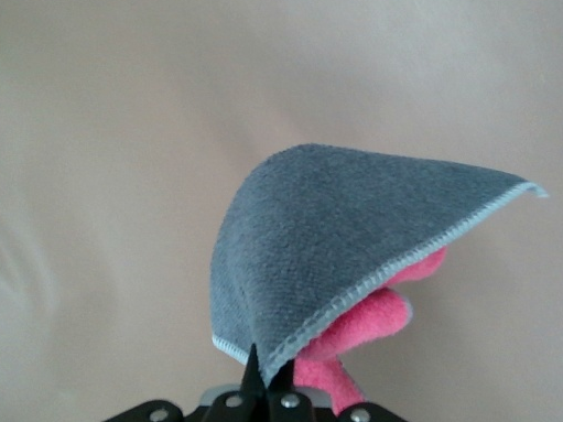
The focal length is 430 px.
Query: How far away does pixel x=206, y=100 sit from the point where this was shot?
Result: I'd say 46.5 cm.
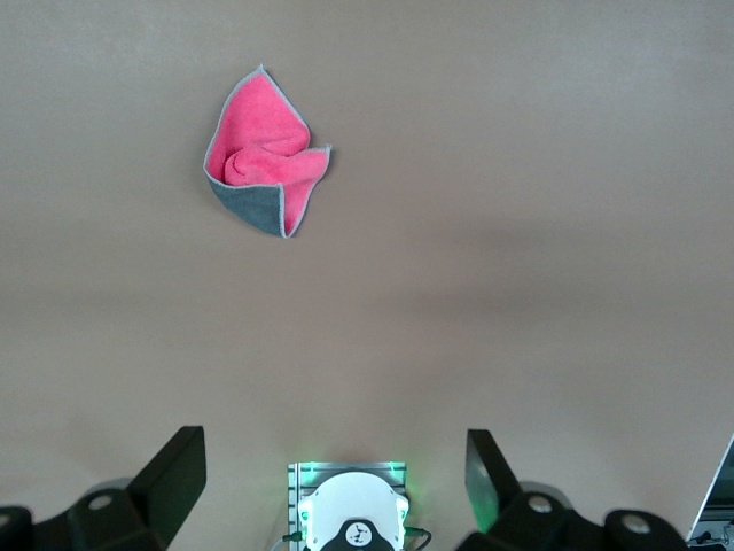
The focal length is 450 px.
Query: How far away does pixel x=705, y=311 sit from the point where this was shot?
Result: I'd say 67.4 cm.
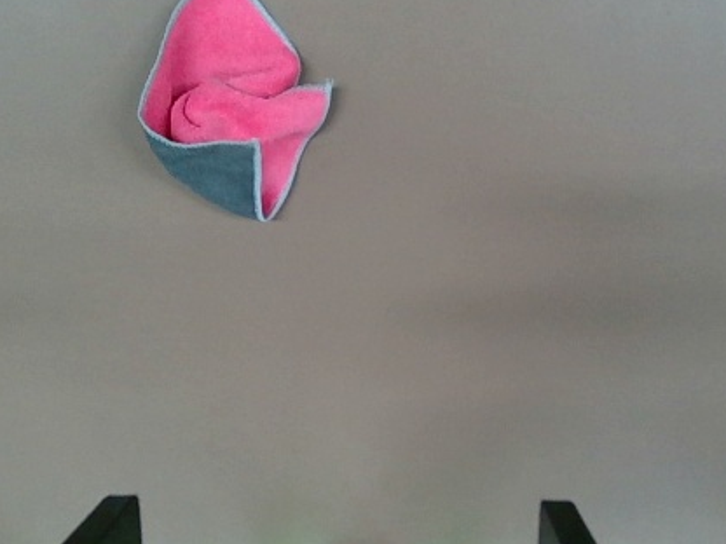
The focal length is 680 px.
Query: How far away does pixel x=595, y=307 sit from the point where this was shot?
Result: I'd say 62.7 cm.
